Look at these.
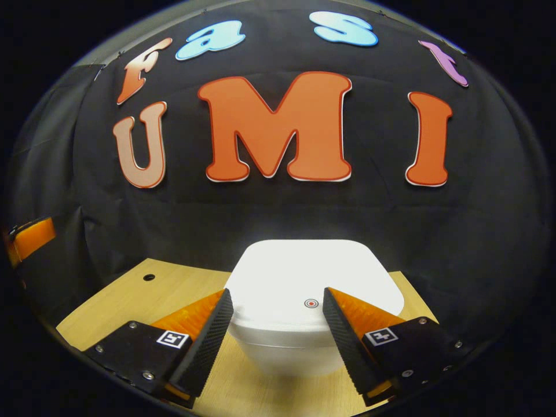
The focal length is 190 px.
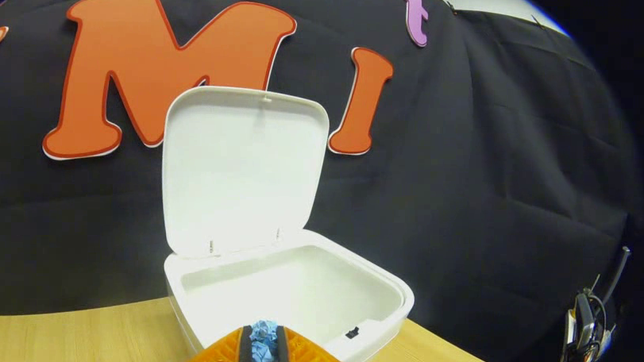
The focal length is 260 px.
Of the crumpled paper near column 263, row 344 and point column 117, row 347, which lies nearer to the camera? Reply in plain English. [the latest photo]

The crumpled paper near column 263, row 344, it seems.

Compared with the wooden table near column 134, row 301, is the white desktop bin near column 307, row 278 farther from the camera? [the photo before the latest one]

No.

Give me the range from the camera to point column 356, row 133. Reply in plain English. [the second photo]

The depth is 24.5 in.

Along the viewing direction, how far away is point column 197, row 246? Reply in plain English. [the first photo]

21.6 in from the camera.

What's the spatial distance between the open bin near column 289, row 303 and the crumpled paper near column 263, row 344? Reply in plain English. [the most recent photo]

About 11.1 in apart.

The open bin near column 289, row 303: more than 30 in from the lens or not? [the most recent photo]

No.

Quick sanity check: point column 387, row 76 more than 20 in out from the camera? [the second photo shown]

Yes.

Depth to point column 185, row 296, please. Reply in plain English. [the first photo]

Roughly 18.0 in from the viewpoint.

